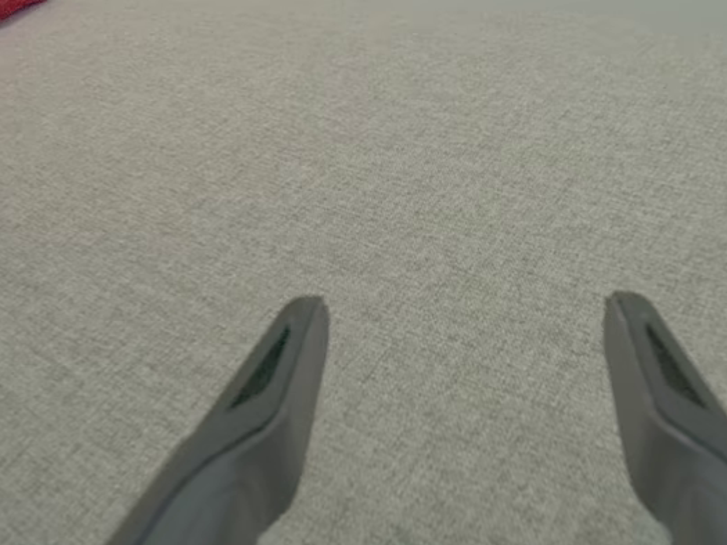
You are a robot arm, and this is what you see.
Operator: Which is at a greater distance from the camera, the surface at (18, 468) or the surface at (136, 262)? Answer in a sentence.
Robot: The surface at (136, 262) is more distant.
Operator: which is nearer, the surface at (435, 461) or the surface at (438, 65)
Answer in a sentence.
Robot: The surface at (435, 461) is in front.
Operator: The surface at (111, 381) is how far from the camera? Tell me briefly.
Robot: Maybe 0.181m.
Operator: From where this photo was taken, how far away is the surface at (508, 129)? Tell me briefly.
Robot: Depth: 0.239m.
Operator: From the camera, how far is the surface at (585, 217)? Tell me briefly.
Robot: Around 0.193m.
